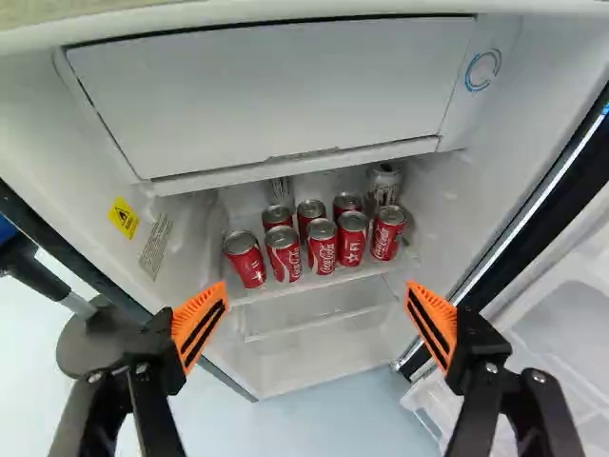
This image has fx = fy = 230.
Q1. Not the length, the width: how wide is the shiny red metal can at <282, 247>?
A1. 2.0 inches.

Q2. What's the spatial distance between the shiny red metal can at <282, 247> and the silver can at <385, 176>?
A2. 8.9 inches.

